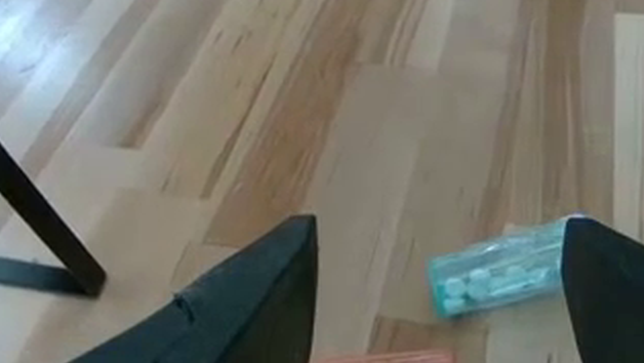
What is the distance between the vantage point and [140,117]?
0.345m

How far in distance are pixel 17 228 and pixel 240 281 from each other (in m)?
0.264

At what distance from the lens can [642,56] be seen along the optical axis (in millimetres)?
312

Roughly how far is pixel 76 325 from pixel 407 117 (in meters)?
0.166

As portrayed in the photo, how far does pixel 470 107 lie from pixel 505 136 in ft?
0.079

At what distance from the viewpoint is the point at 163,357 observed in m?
0.065

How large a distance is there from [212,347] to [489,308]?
20.1 centimetres

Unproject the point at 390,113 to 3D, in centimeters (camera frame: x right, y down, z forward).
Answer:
(3.4, -3.3, 31.8)

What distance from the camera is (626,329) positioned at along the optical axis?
8.2 centimetres

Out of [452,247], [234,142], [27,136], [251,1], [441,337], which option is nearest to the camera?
[441,337]

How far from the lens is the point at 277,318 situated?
8.0cm

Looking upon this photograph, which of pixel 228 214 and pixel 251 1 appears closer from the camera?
pixel 228 214

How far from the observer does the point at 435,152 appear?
11.78 inches

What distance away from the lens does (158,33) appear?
0.385 m

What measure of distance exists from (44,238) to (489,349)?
0.167 meters

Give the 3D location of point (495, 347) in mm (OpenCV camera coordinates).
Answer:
(63, 60, 241)

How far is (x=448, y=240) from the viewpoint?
27.1 centimetres

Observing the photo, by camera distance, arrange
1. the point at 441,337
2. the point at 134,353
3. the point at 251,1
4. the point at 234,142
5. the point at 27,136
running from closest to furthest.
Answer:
the point at 134,353 < the point at 441,337 < the point at 234,142 < the point at 27,136 < the point at 251,1

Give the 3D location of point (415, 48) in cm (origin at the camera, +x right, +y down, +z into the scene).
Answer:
(4.9, -7.0, 34.3)

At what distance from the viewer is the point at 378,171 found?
298mm

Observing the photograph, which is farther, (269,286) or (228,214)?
(228,214)

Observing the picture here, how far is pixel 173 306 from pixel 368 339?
0.186m

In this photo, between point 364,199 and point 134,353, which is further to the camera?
point 364,199
